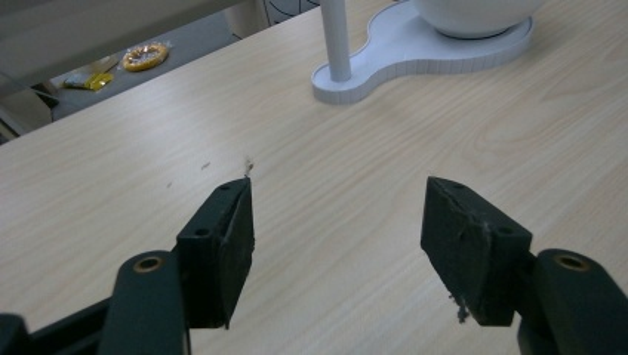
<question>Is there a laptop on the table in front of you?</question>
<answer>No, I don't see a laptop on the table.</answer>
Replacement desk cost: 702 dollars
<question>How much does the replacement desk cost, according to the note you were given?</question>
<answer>The replacement desk costs 702 dollars.</answer>
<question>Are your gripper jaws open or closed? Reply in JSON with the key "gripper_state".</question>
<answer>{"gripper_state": "open"}</answer>
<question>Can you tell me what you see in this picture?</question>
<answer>A dark two-fingered gripper is held over a pale wood-grain tabletop, with a light grey stand and a rounded white object at the top, and a golden ring-shaped item and a yellow packet in the background.</answer>
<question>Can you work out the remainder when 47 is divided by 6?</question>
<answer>The remainder is 5.</answer>
<question>Ranking the yellow tape roll near (147, 56) and the point at (405, 201) by distance from the camera, which comes out farther?</question>
<answer>yellow tape roll near (147, 56)</answer>
